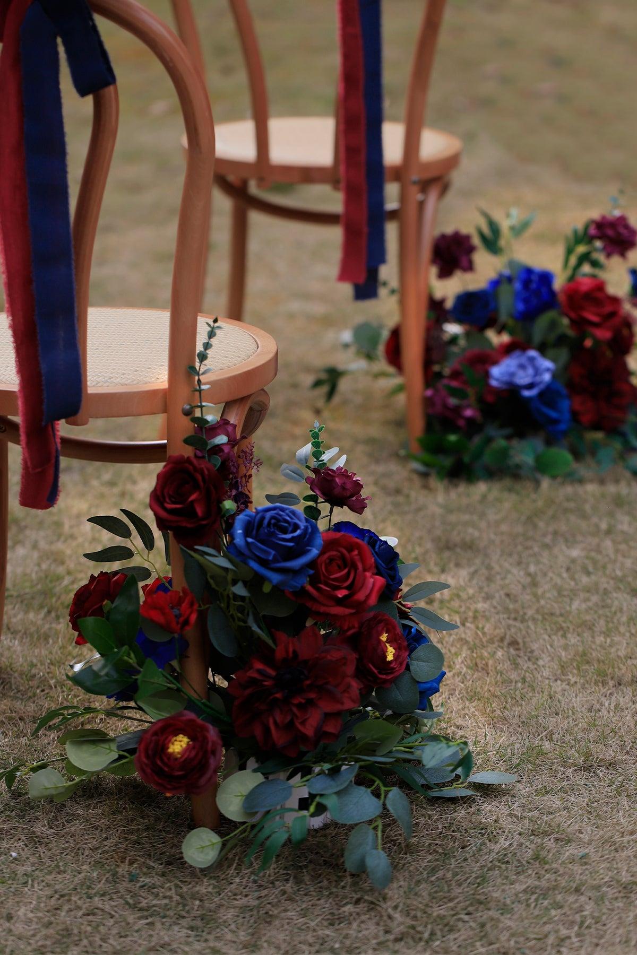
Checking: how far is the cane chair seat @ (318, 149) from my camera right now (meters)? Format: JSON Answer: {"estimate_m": 2.48}
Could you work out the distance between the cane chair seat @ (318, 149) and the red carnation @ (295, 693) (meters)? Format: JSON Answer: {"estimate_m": 1.18}
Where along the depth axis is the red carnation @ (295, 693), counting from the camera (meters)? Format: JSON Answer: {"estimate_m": 1.57}
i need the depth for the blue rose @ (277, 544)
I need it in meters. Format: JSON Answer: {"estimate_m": 1.56}
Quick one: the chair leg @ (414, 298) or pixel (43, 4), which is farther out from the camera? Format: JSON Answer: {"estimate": "chair leg @ (414, 298)"}
